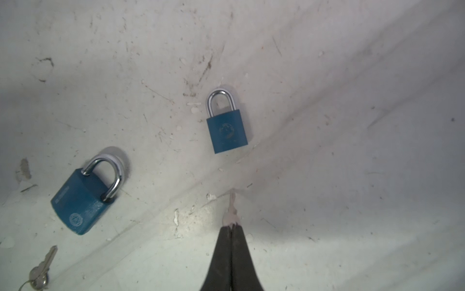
- Is it accurate to tell a viewer of this photo that the dark padlock seen at (226, 129) sits on the right side of the key seen at (37, 274)?
= yes
- Supposing the image were spun a quarter turn four times, would the key seen at (37, 274) lie to the right or left of the dark padlock seen at (226, 129)?
= left
